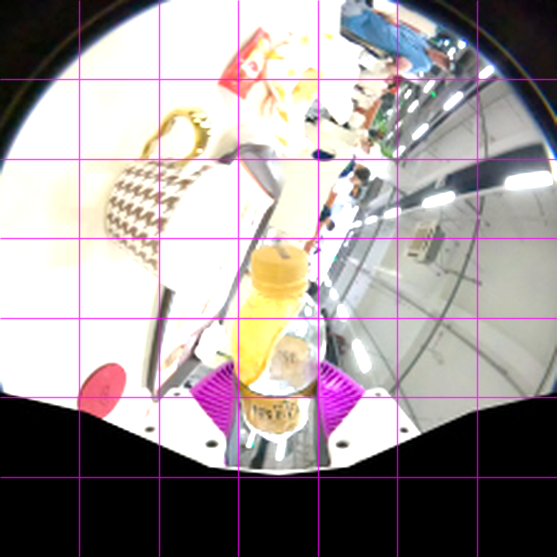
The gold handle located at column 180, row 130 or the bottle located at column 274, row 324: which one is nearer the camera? the bottle
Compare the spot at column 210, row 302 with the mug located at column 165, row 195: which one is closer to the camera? the mug located at column 165, row 195
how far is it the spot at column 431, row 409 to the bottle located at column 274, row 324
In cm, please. 382.0 cm
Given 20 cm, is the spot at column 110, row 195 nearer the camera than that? yep
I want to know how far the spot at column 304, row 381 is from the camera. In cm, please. 10.3 cm
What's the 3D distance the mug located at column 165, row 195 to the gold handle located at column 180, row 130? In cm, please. 7.7 cm
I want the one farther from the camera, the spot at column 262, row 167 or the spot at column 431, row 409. the spot at column 431, row 409
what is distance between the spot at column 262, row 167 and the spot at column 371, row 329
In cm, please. 585.9 cm
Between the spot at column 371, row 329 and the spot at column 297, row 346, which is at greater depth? the spot at column 371, row 329
